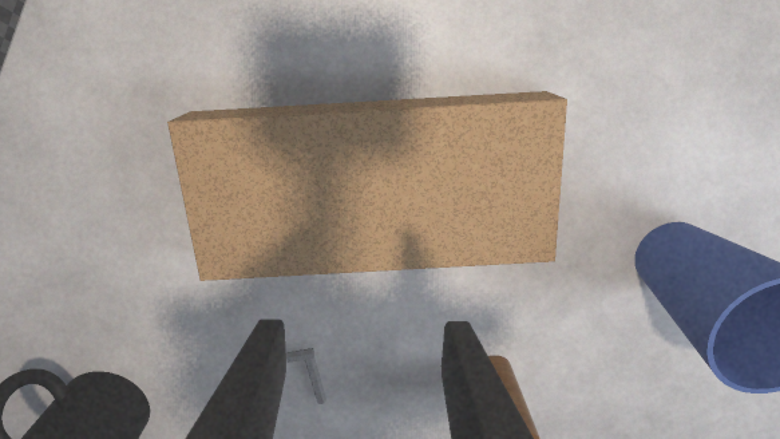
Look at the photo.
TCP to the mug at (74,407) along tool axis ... 156 millimeters
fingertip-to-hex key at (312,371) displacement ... Left by 43 millimeters, down by 167 millimeters, forward by 185 millimeters
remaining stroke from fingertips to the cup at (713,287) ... 115 millimeters
